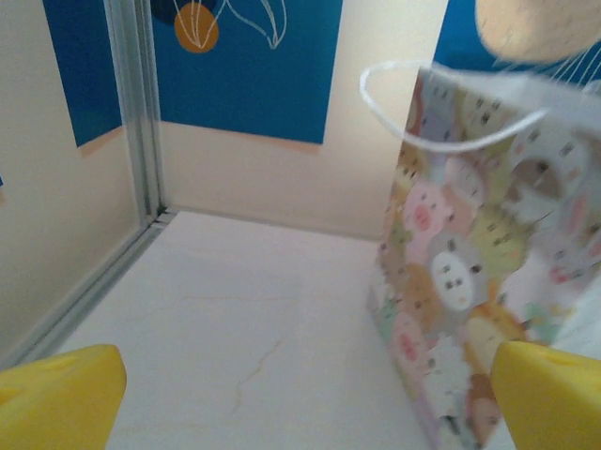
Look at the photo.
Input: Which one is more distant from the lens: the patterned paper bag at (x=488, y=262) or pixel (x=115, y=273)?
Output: pixel (x=115, y=273)
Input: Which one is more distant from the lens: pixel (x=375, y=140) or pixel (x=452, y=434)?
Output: pixel (x=375, y=140)
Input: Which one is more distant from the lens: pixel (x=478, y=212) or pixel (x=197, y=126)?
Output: pixel (x=197, y=126)
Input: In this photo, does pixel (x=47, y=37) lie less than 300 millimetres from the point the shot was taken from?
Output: no
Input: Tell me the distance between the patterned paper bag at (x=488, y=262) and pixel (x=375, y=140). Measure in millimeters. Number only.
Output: 323
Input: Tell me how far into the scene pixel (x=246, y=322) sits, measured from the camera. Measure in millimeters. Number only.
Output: 405
